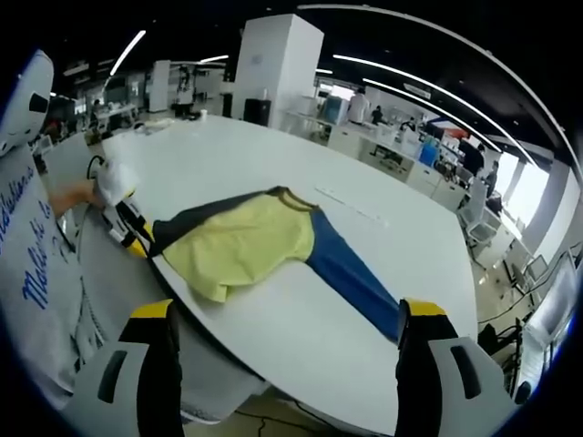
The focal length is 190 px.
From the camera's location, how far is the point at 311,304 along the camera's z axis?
0.34 metres

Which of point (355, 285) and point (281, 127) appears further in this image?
point (281, 127)

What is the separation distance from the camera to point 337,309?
1.111 ft

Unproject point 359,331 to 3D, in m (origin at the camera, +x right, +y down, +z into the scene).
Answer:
(0.134, 0.212, 0.302)

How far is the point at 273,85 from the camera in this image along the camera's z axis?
243.4cm

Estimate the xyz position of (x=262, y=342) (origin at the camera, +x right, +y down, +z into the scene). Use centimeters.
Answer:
(-4.2, 20.2, 26.8)

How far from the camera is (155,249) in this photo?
35.2 centimetres

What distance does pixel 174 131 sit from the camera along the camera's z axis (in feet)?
3.62

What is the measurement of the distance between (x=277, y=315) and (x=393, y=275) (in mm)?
315

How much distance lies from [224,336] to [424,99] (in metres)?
6.95

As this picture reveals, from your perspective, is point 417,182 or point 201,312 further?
point 417,182

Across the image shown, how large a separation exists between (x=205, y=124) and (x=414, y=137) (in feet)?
7.63

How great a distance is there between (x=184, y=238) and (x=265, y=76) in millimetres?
3062

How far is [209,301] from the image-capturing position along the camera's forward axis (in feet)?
1.00

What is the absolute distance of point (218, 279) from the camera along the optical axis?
0.30 m

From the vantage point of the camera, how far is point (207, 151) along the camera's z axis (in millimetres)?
843

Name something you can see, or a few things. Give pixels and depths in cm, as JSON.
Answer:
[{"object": "garment", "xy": [246, 240], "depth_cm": 43.6}, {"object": "blue sleeve", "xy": [351, 278], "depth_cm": 39.9}]

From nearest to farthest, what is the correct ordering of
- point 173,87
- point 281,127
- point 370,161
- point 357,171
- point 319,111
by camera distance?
point 357,171
point 319,111
point 281,127
point 370,161
point 173,87
